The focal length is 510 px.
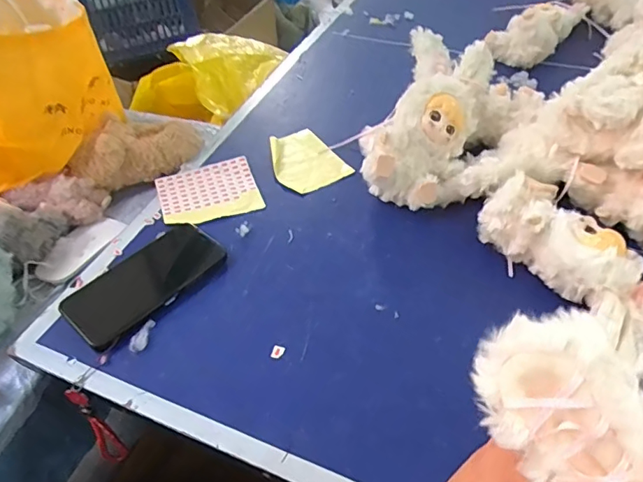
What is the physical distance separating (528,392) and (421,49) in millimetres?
502

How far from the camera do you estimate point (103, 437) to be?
1.677ft

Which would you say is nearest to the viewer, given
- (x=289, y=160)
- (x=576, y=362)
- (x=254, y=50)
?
(x=576, y=362)

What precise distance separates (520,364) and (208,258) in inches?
15.42

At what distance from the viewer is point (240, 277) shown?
1.776ft

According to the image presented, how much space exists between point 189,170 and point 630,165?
0.499 meters

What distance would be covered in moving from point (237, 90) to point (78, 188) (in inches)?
15.20

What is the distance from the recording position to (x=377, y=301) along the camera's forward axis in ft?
1.690

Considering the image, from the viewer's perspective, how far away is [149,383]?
453 millimetres

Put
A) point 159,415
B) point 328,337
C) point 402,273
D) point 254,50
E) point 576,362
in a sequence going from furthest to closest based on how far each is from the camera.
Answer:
point 254,50
point 402,273
point 328,337
point 159,415
point 576,362

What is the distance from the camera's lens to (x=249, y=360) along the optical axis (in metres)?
0.471

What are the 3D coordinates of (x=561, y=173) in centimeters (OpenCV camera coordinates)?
(25.9, -7.3, 56.7)

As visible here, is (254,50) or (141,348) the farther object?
(254,50)

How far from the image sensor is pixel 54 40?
54.0 centimetres

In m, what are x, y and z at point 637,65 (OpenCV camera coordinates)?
(0.322, -0.180, 0.540)

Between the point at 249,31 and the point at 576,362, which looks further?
the point at 249,31

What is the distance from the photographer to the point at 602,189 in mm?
557

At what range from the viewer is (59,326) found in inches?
19.44

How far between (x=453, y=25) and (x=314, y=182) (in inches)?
20.96

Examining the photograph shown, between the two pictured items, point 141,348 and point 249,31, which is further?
point 249,31

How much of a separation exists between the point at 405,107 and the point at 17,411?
1.660 feet

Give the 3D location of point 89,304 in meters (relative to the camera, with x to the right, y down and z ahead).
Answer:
(-0.233, 0.063, 0.503)

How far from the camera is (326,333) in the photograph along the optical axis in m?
0.492
